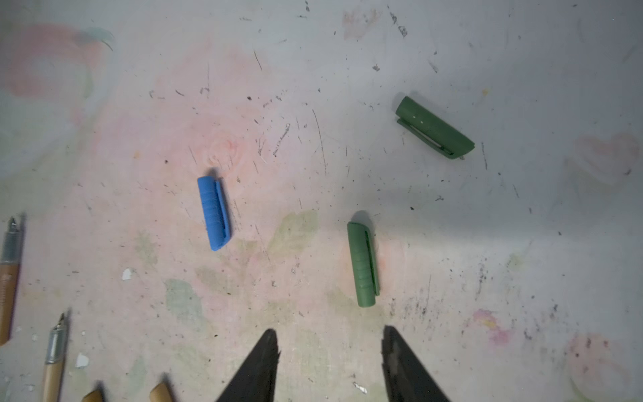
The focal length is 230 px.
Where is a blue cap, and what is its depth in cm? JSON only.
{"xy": [213, 203], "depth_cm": 18.9}
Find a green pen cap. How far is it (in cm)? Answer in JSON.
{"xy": [360, 240], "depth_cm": 16.6}
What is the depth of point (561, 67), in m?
0.156
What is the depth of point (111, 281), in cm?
21.6
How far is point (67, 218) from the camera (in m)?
0.227
